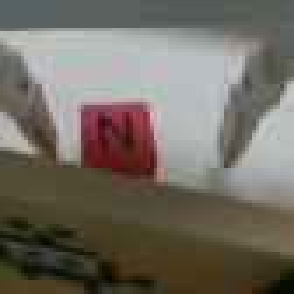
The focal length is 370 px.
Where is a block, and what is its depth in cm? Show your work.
Position in the image: (117, 138)
Edges: (82, 140), (152, 140)
Apparent span = 152 − 82 = 70 px
Actual span ≈ 3.2 cm
Depth = focal length × actual span / apparent span = 370 × 3.2 / 70 = 16.9 cm
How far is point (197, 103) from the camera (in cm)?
23.2
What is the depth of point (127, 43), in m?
0.259
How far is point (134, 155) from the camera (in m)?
0.165
